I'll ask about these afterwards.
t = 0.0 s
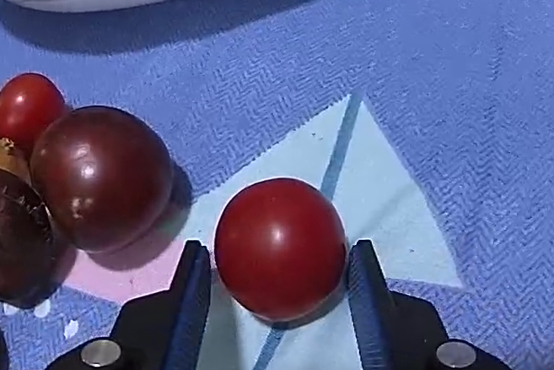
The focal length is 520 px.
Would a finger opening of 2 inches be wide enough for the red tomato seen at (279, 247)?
yes
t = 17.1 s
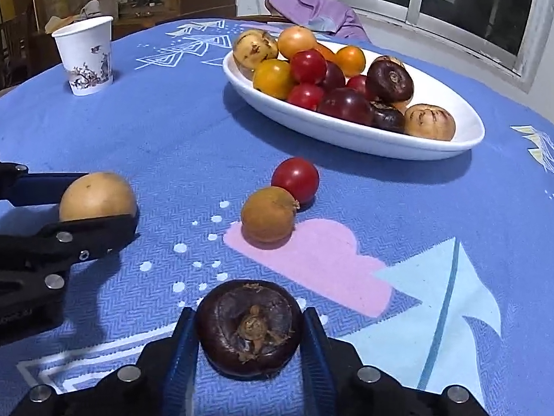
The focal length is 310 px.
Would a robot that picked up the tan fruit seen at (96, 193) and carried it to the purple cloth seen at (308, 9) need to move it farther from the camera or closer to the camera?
farther
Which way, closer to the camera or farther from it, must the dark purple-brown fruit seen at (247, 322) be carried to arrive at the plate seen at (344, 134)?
farther
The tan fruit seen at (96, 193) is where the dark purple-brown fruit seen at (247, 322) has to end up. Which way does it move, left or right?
left
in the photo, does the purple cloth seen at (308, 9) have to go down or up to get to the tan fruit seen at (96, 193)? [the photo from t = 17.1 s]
down
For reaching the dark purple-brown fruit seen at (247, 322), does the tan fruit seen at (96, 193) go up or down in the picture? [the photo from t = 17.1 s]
down
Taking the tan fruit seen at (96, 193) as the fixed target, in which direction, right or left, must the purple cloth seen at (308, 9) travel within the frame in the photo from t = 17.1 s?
left
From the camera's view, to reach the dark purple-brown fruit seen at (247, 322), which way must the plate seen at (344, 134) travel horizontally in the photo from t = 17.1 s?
left
